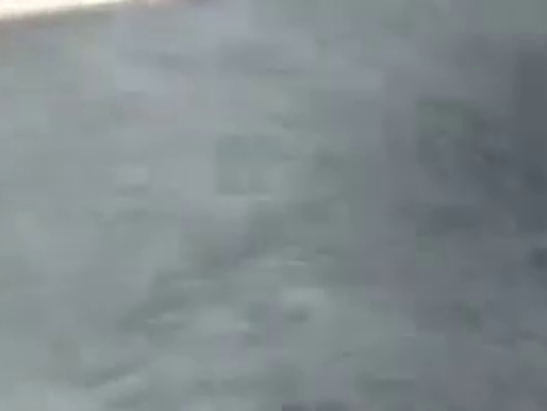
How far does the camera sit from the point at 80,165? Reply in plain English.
The point at 80,165 appears at a camera distance of 205 mm.
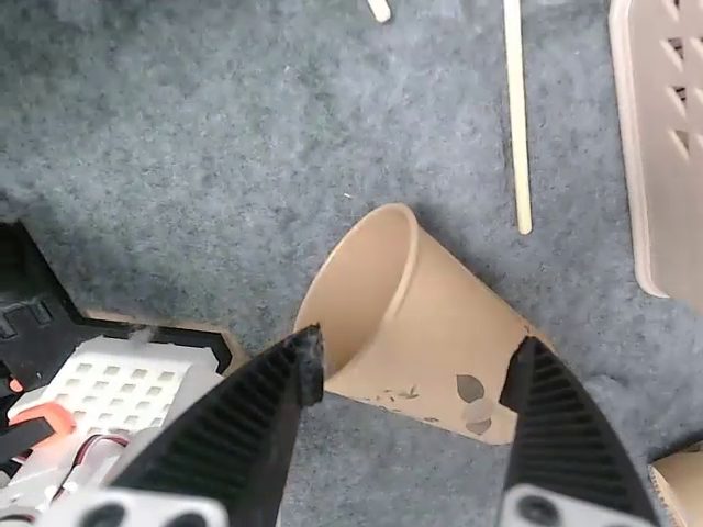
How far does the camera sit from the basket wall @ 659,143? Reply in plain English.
The basket wall @ 659,143 appears at a camera distance of 192 mm.
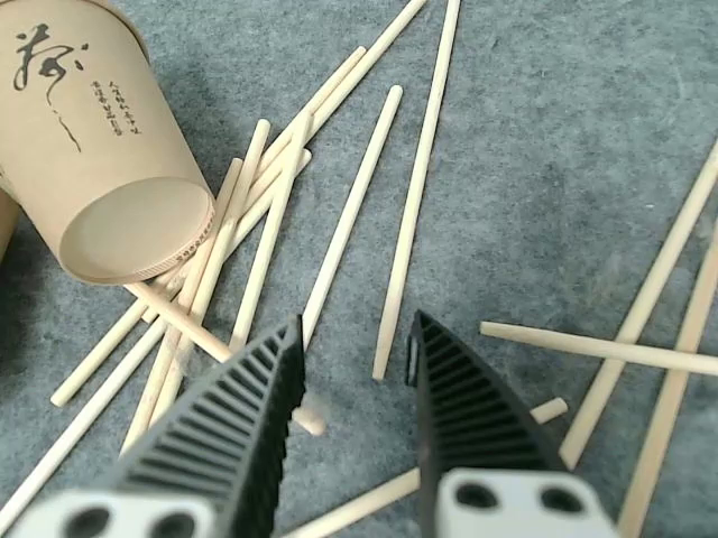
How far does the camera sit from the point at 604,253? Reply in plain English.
The point at 604,253 appears at a camera distance of 183 mm.
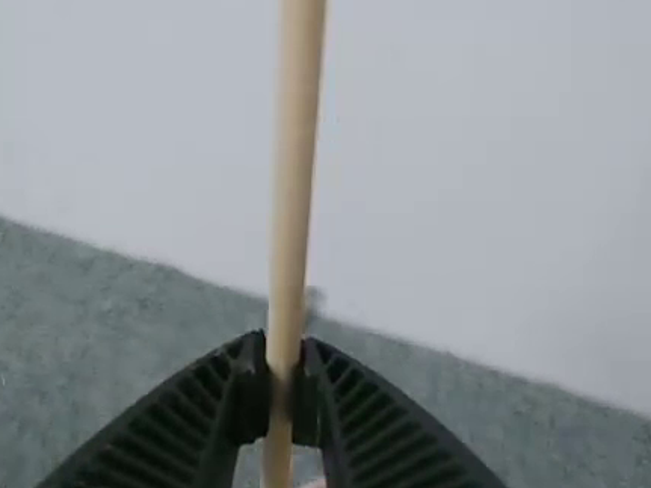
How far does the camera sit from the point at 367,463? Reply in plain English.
The point at 367,463 appears at a camera distance of 94 mm.
